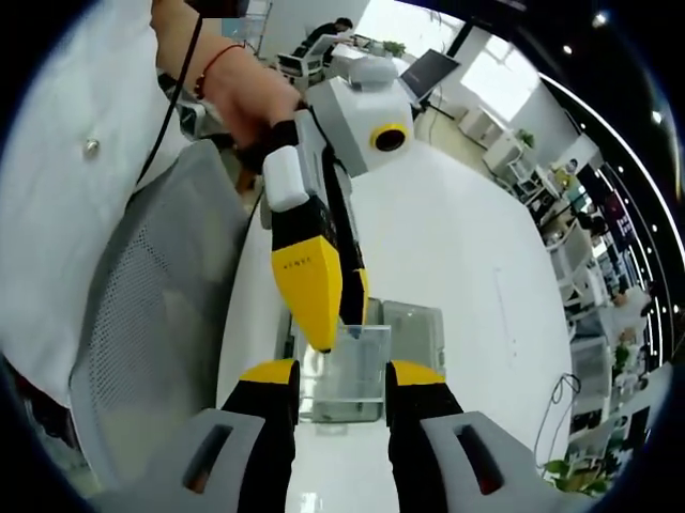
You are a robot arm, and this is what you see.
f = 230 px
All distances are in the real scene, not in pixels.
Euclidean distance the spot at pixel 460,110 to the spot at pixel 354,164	5.184m.
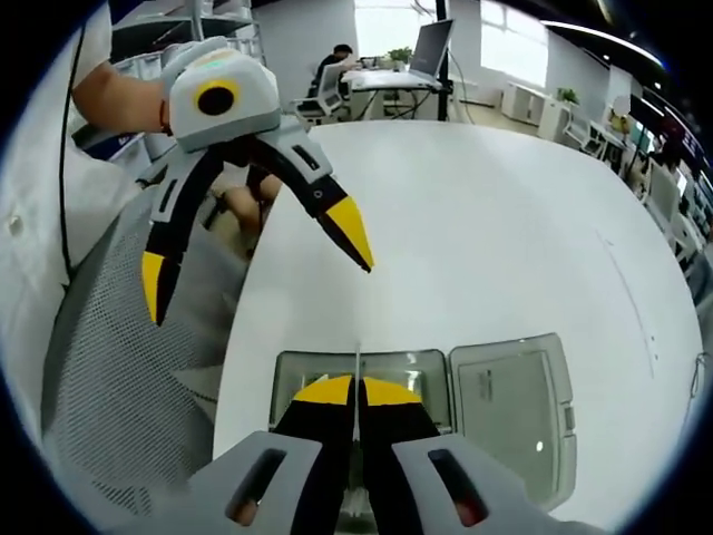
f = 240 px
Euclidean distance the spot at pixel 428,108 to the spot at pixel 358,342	2.363m.
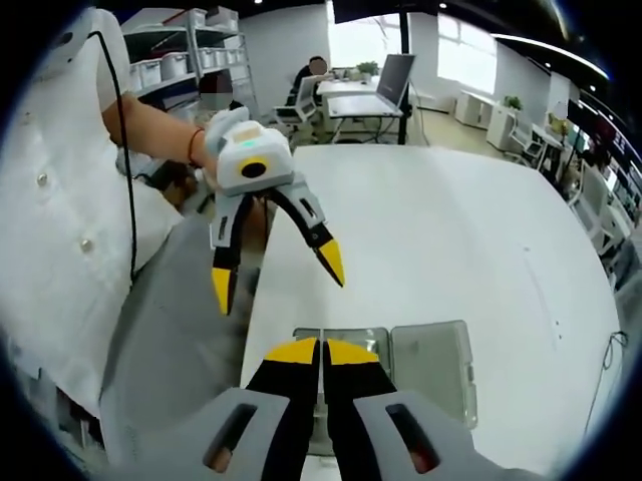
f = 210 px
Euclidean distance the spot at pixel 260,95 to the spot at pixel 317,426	4.003m.
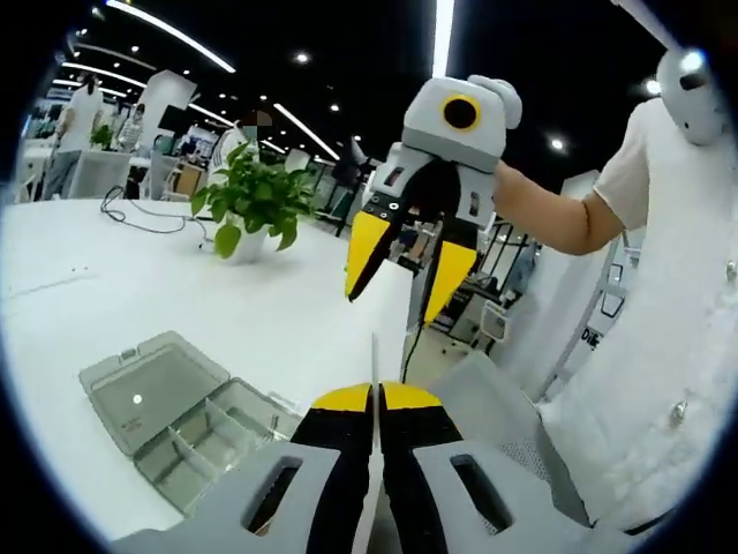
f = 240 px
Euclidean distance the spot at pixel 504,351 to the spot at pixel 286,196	2.508m.
